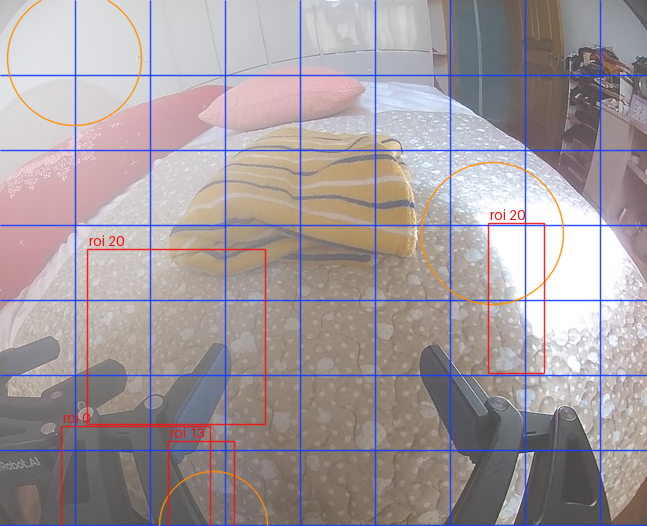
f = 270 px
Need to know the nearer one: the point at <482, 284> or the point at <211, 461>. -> the point at <211, 461>
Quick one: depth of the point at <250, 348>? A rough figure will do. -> 167mm
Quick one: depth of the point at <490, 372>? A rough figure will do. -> 129mm
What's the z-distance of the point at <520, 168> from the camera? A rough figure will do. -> 306mm
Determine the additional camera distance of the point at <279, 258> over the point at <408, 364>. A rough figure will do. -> 69mm
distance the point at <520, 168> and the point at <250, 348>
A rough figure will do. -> 421mm
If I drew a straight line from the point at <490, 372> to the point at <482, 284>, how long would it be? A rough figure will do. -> 72mm
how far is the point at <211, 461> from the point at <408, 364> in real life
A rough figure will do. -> 133mm
